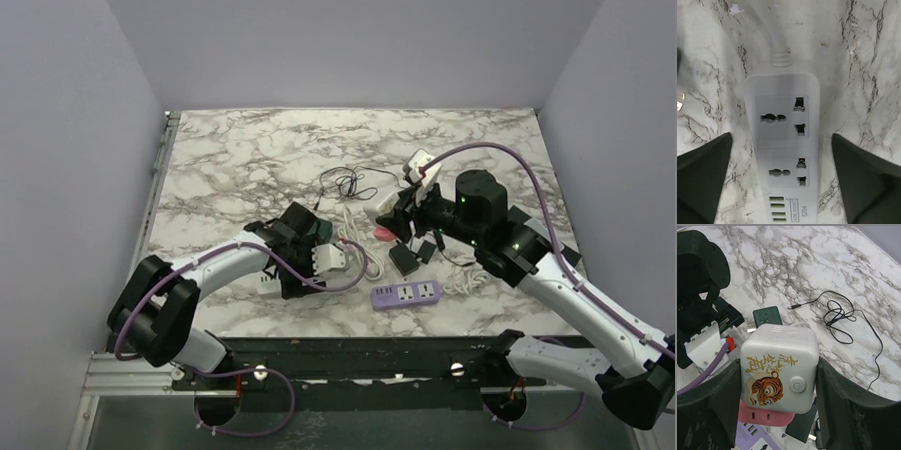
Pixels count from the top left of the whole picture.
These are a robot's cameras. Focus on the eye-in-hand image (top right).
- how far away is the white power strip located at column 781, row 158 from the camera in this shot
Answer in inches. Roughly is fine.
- Approx. 6 in
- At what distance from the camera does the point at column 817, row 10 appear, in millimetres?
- Approx. 120 mm
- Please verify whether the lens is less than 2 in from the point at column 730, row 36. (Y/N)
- N
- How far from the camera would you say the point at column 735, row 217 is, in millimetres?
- Approx. 228 mm
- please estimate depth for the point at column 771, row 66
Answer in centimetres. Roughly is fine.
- Approx. 13 cm
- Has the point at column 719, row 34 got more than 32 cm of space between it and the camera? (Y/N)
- N
